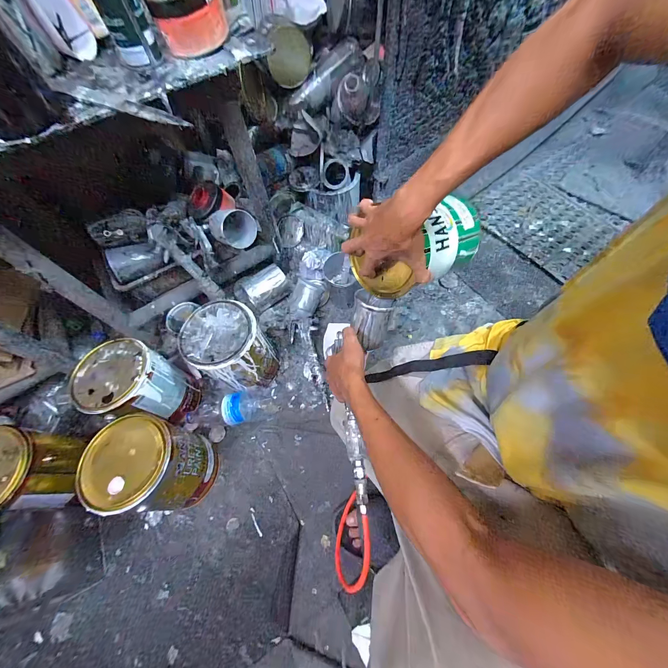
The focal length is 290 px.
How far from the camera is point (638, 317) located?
0.664ft

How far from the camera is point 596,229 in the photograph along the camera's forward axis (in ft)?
2.954

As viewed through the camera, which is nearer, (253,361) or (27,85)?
(27,85)

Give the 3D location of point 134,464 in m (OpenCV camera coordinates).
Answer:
(-0.348, 0.229, 0.512)

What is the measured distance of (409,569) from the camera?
0.275 metres

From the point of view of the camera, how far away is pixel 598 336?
0.231m

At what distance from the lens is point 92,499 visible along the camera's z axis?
1.579ft

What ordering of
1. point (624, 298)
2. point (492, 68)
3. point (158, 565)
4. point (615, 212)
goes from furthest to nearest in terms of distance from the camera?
point (615, 212) → point (492, 68) → point (158, 565) → point (624, 298)

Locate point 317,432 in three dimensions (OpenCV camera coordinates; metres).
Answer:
(-0.039, 0.231, 0.685)

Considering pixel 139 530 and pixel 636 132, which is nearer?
pixel 139 530

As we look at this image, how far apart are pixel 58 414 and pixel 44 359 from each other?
19.0 cm

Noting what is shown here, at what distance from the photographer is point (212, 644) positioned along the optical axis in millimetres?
548

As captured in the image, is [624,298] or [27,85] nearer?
[624,298]

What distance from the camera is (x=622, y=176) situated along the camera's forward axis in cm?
96.0

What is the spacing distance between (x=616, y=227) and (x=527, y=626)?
1.145 m

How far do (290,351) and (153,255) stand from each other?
0.399 metres

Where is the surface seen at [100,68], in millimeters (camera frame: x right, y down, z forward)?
(-346, -395, 434)

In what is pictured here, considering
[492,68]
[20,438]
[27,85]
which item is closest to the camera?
[27,85]

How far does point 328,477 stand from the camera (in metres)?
0.665

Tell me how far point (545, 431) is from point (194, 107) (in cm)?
96.7

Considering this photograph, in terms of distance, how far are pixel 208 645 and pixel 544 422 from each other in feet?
2.339

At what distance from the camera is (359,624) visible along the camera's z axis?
1.758 ft

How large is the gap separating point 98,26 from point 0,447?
71.9cm
